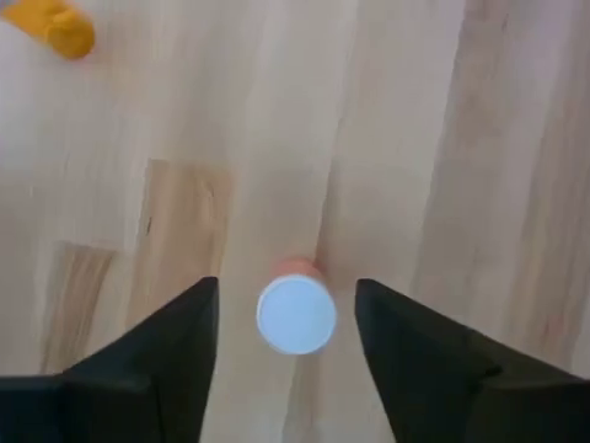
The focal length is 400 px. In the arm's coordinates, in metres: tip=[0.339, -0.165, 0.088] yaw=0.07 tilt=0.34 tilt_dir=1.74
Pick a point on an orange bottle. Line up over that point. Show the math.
Orange bottle: pixel (53, 25)
Where the gripper would land: (281, 261)
Error right in the picture: about -0.099 m
Error up in the picture: about 0.105 m
Picture right, in the arm's axes = (cos(yaw), sin(yaw)) = (cos(0.07), sin(0.07)) = (0.998, 0.070)
Picture up, in the arm's axes = (-sin(yaw), cos(yaw)) = (-0.070, 0.998)
Move = error right * picture right + error up * picture up = -0.099 * (0.998, 0.070) + 0.105 * (-0.070, 0.998) = (-0.106, 0.098) m
Goal = tip + move = (0.339, -0.165) + (-0.106, 0.098) = (0.233, -0.067) m
Distance to move = sqrt((-0.106)^2 + 0.098^2) = 0.144 m
Lined up already (within 0.02 m)? 0.144 >= 0.02, so no
